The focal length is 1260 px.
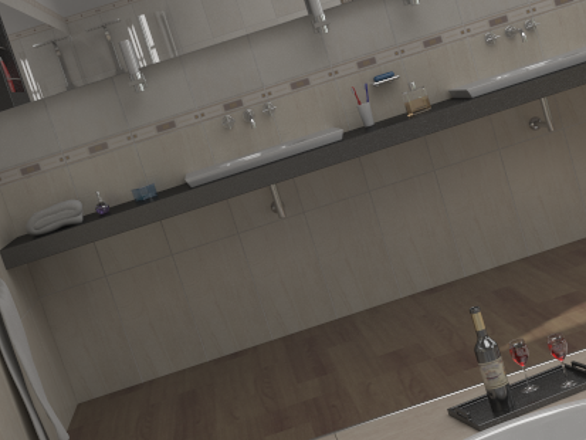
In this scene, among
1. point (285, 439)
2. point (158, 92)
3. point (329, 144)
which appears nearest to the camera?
point (285, 439)

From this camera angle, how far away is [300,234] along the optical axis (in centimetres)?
555

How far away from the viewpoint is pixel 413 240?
5594mm

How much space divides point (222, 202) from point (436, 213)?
950mm

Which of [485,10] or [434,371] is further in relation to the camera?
[485,10]

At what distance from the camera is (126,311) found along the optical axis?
5532mm

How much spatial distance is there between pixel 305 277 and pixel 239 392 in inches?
35.1

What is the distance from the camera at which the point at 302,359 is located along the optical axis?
198 inches

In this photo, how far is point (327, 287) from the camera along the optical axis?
5.58 m

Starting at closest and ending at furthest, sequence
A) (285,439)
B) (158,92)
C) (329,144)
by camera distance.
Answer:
(285,439) < (329,144) < (158,92)

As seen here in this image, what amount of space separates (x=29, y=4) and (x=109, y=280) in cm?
120

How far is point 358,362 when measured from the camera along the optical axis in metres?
4.70

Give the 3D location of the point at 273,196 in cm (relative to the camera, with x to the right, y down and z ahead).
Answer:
(-8, -10, 528)

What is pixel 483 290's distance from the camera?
5.25 meters

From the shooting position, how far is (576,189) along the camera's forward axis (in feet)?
18.5

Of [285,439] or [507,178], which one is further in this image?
[507,178]

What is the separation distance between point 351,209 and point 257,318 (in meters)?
0.64

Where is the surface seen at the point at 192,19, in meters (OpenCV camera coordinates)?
(-0.42, -0.84, 5.35)

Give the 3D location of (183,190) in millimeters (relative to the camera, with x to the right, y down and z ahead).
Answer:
(-434, -114, 5054)

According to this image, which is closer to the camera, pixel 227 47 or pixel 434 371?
pixel 434 371

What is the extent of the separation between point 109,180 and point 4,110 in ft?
1.72

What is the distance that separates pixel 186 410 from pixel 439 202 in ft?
5.07

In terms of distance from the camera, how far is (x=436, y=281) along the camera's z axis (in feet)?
18.4
